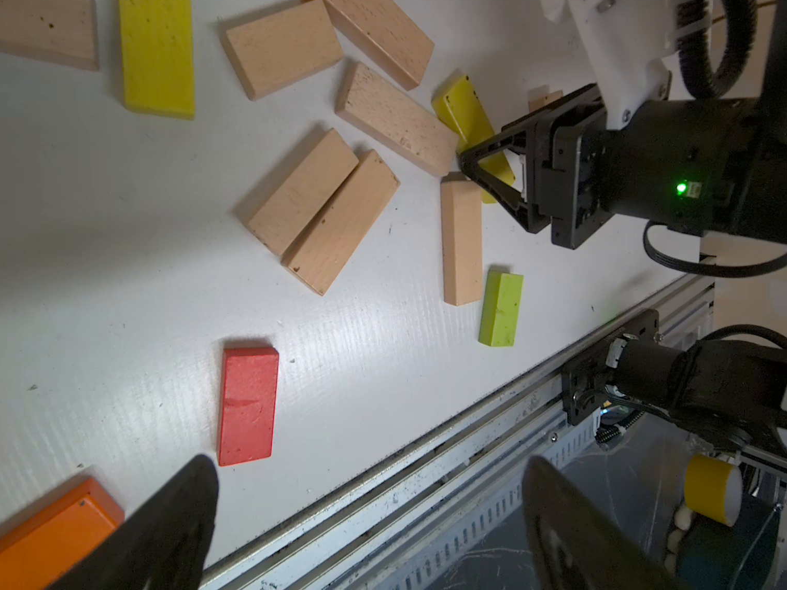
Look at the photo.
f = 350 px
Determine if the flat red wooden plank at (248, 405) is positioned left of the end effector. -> yes
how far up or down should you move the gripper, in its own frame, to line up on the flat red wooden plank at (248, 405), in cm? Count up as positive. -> -6.1
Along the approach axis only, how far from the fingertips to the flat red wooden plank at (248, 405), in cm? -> 8.2
